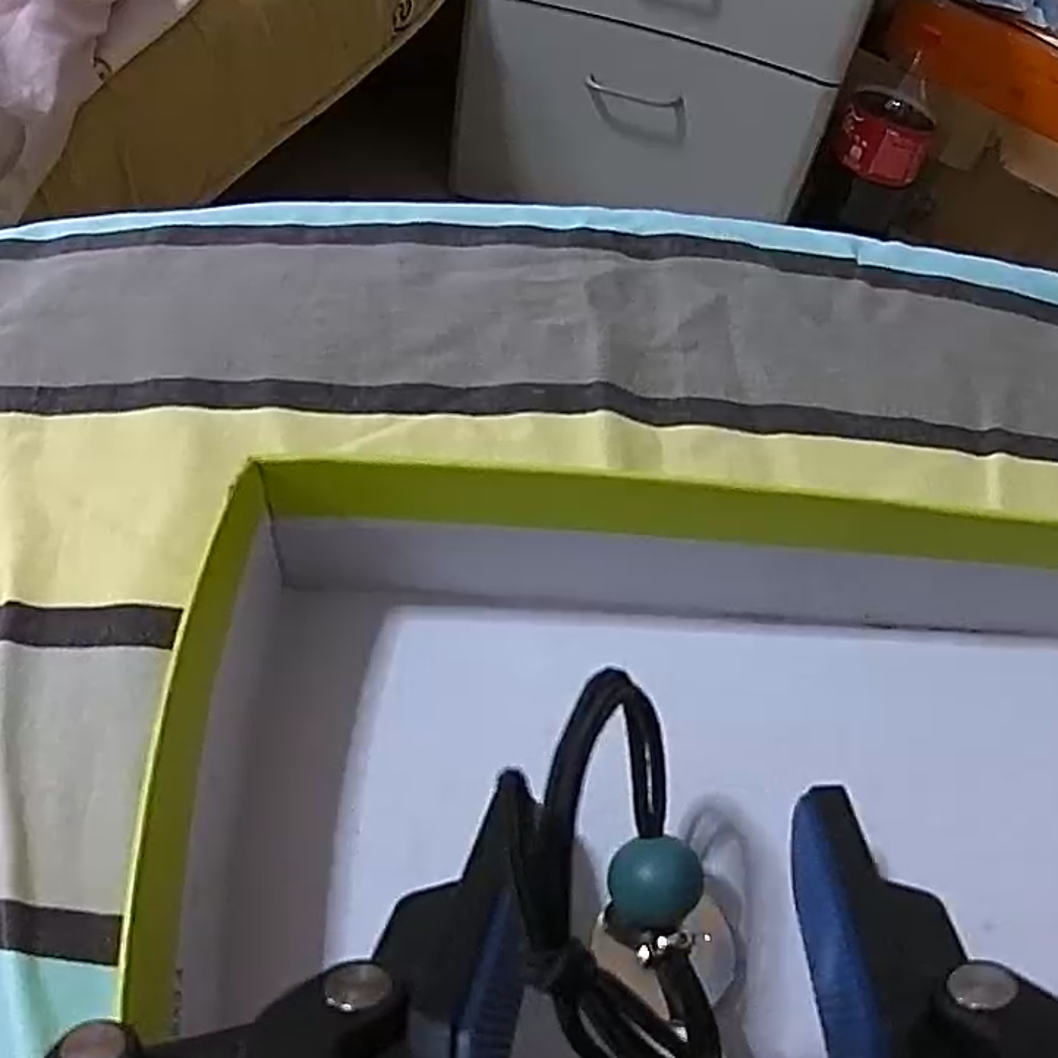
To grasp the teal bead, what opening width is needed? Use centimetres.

1.3 centimetres.

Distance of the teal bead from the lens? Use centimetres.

11.6 centimetres.

